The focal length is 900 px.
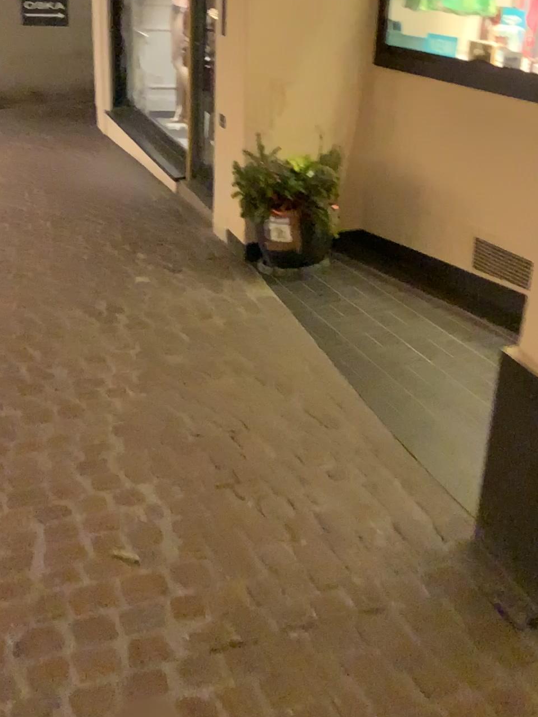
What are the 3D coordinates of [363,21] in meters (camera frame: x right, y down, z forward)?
(0.49, -1.74, 4.53)

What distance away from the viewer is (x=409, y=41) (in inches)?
172

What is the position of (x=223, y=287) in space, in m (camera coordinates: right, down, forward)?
(-0.22, -0.35, 4.38)

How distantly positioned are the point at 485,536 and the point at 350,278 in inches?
92.8

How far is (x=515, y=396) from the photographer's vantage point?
6.87 ft

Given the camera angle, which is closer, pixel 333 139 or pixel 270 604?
pixel 270 604

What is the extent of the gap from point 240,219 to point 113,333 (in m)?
1.15

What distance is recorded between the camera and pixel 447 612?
2.09m

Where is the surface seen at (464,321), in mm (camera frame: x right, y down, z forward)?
(856, -164, 3902)

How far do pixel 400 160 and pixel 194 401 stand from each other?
2.07 metres

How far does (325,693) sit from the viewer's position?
6.09 feet

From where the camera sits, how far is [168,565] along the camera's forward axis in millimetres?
2270

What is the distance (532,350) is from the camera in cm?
203

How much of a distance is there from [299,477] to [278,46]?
8.59 feet

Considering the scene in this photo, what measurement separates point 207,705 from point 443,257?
298 centimetres

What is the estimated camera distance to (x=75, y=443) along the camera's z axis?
289 centimetres

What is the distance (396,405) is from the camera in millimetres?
3127

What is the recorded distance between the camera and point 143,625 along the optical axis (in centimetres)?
206

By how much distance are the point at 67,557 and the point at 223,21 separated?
10.1 ft
